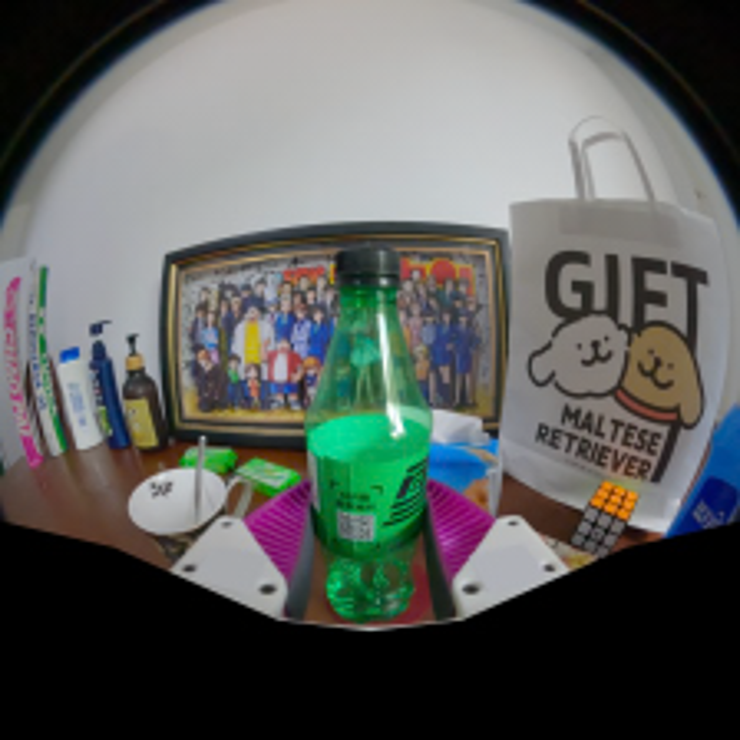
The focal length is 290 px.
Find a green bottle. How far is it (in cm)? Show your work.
Location: (368, 421)
Endpoints: (308, 434), (427, 434)
Size in pixels = 427 - 308 = 119 px
Real size ≈ 4.4 cm
Depth = focal length * real size / size in pixels = 290 * 4.4 / 119 = 10.7 cm
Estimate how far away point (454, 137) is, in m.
0.426
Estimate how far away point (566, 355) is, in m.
0.262
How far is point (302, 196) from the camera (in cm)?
45.4
